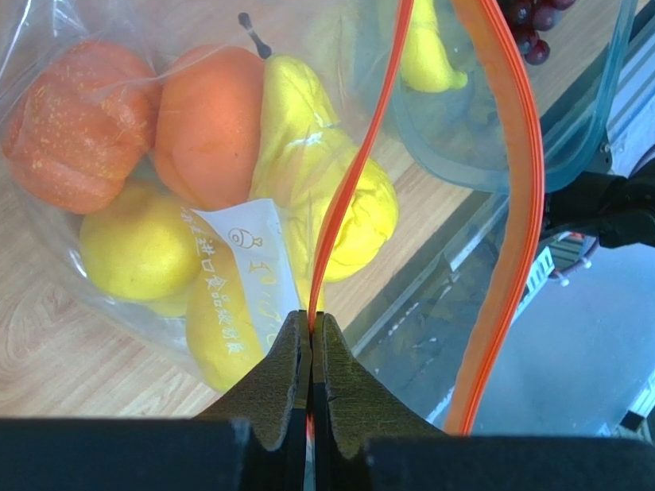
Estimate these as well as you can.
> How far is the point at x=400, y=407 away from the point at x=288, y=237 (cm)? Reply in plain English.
Roughly 11.1 centimeters.
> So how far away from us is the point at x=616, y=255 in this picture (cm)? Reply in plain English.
Its depth is about 66.7 centimeters.
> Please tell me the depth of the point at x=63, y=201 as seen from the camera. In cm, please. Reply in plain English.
Estimated at 22.8 centimeters.
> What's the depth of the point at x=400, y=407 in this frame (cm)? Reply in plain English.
Roughly 8.2 centimeters.
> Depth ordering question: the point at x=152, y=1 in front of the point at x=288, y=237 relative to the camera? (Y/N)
N
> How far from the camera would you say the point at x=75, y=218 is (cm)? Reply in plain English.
Its depth is about 28.5 centimeters.
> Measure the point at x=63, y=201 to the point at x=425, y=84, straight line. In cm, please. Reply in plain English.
Just about 25.5 centimeters.
